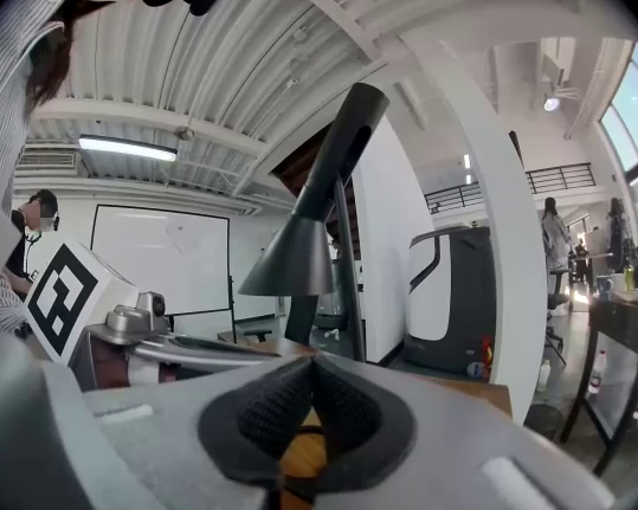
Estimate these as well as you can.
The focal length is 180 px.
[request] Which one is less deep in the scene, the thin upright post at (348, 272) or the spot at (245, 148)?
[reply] The thin upright post at (348, 272)
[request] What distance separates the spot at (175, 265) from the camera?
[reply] 4.1 ft
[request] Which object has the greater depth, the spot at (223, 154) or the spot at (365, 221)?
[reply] The spot at (223, 154)
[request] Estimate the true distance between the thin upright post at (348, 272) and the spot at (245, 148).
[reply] 7.9 ft
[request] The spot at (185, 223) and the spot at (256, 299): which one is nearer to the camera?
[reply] The spot at (185, 223)
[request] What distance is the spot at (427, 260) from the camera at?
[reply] 4.0 ft
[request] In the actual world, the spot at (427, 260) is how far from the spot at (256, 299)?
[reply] 10.8 ft
